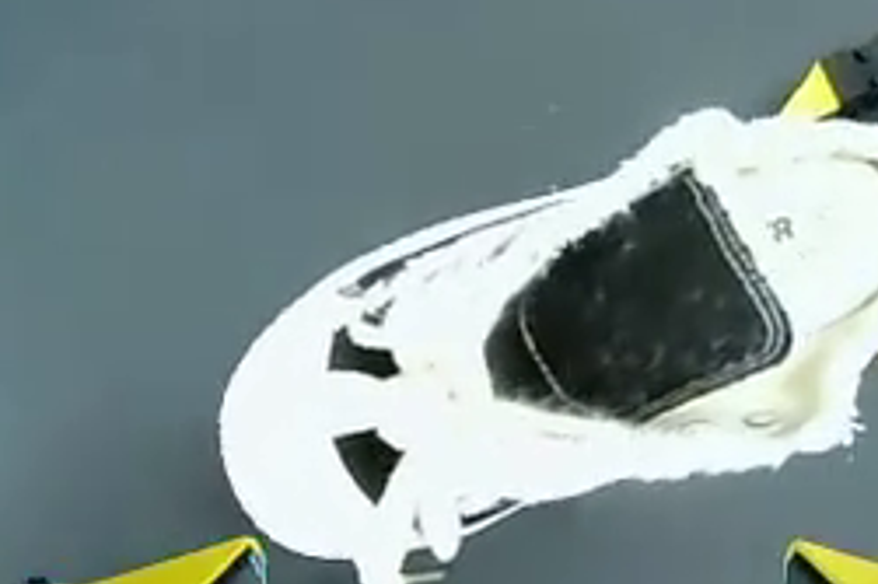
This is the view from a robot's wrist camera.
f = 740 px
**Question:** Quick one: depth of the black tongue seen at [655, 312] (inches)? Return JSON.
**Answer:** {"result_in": 6.9}

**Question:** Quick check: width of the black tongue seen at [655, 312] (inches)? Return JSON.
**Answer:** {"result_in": 1.9}

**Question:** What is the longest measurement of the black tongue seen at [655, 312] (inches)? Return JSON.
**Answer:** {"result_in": 2.6}

